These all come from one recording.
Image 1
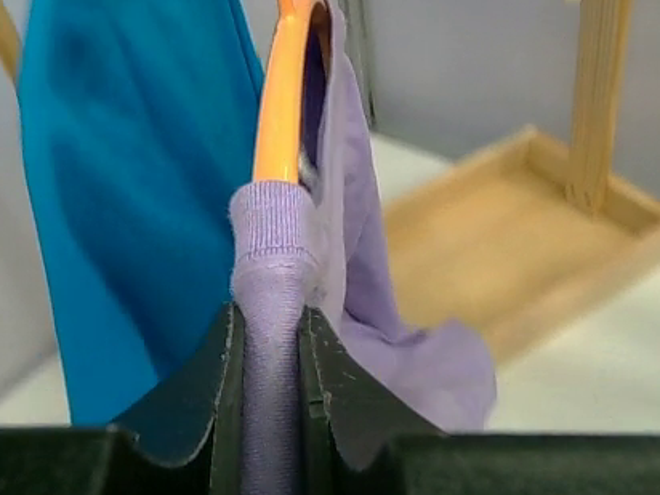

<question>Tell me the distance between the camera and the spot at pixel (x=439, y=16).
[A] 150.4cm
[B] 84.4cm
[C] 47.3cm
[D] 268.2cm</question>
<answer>[B]</answer>
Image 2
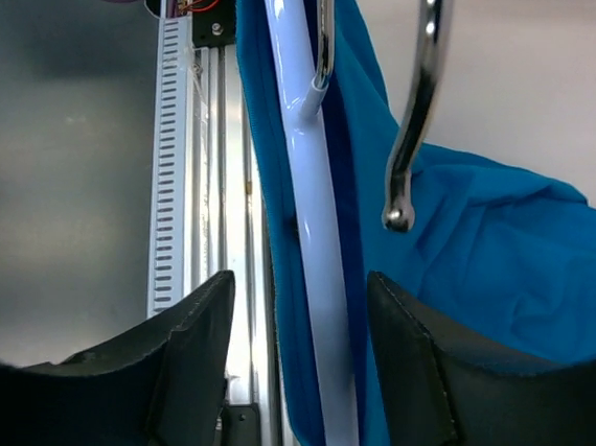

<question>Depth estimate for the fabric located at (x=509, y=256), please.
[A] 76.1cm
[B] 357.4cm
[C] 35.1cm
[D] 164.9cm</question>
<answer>[C]</answer>
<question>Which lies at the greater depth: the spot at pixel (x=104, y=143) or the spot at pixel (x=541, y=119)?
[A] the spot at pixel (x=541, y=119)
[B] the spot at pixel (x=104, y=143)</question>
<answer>[B]</answer>
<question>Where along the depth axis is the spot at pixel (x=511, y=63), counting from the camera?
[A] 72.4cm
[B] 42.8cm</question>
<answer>[B]</answer>
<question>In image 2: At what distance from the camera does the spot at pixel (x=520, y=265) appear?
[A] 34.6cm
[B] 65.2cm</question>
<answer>[A]</answer>
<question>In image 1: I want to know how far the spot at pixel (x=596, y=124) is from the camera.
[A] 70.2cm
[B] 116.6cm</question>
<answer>[A]</answer>
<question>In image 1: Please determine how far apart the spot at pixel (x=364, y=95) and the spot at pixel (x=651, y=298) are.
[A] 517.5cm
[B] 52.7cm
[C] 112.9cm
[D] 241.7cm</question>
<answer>[B]</answer>
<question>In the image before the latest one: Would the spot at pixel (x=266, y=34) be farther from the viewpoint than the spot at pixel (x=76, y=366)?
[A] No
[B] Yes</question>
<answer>[B]</answer>
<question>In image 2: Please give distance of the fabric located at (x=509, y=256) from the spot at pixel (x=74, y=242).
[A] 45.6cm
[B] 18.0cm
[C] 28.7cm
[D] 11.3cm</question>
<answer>[A]</answer>
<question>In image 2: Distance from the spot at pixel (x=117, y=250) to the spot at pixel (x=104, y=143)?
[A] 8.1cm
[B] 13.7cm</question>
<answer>[B]</answer>
